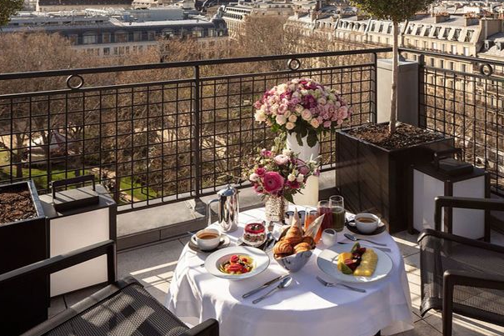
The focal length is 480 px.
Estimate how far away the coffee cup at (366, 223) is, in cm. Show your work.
Edge pixels: (354, 223), (381, 223)
True size ≈ 11.9 cm
Apparent size = 381 - 354 = 27 px
Distance from the camera = focal length × true size / apparent size = 480 × 11.9 / 27 = 211.6 cm
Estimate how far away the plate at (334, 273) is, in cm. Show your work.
Edge pixels: (316, 263), (393, 263)
True size ≈ 29.2 cm
Apparent size = 393 - 316 = 77 px
Distance from the camera = focal length × true size / apparent size = 480 × 29.2 / 77 = 182.0 cm
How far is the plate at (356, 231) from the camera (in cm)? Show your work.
Edge pixels: (345, 225), (385, 230)
True size ≈ 18.3 cm
Apparent size = √((385 - 345)² + (230 - 225)²) = 40 px
Distance from the camera = focal length × true size / apparent size = 480 × 18.3 / 40 = 219.6 cm
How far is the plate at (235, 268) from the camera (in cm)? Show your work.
Edge pixels: (204, 261), (270, 261)
True size ≈ 25.5 cm
Apparent size = 270 - 204 = 66 px
Distance from the camera = focal length × true size / apparent size = 480 × 25.5 / 66 = 185.5 cm
